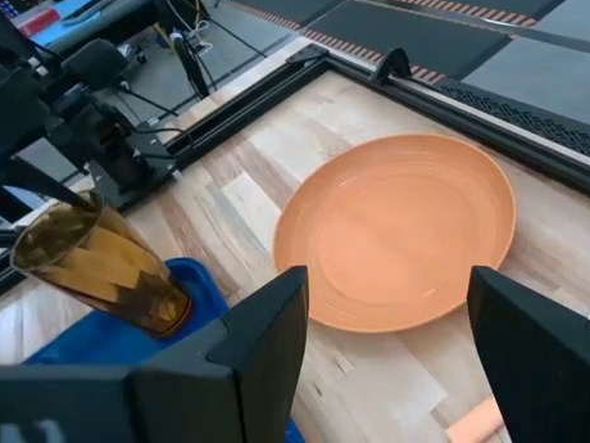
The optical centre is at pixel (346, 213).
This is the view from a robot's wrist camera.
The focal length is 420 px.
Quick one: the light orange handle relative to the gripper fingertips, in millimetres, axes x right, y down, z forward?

(84, 135, 198)

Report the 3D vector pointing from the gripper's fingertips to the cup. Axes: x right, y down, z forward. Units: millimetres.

(-232, 9, 230)

